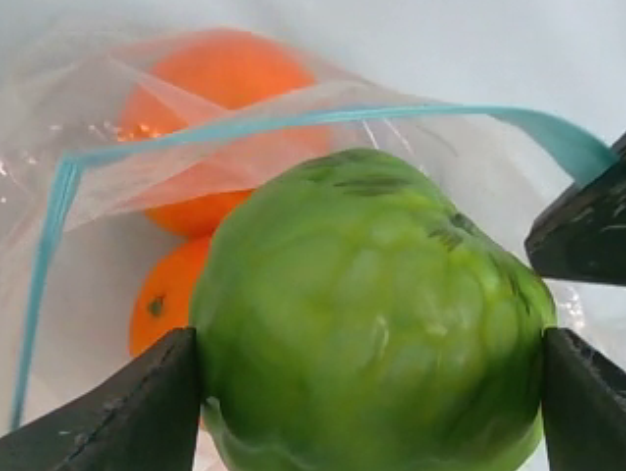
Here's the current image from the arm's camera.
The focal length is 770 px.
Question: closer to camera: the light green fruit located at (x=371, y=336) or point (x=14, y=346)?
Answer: The light green fruit located at (x=371, y=336).

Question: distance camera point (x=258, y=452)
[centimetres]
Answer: About 13.2 centimeters.

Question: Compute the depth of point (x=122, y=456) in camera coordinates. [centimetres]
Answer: About 9.8 centimeters.

